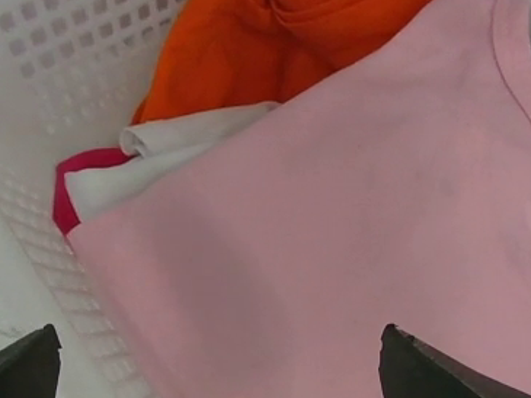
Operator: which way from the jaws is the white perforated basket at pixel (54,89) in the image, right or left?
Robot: left
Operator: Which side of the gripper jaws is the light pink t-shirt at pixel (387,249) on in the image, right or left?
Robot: right
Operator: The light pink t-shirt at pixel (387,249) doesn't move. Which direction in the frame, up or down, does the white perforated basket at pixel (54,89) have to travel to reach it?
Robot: down
